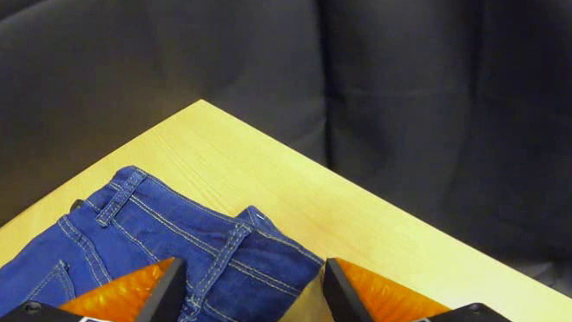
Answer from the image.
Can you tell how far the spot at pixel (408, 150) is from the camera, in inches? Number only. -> 18.7
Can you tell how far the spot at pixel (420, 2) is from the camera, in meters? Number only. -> 0.327
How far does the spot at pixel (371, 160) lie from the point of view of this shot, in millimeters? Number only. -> 523
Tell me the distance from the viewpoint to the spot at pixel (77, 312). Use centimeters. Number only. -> 6.6
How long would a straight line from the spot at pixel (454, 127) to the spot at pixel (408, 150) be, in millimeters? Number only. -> 100
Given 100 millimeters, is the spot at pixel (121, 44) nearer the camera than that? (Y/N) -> N
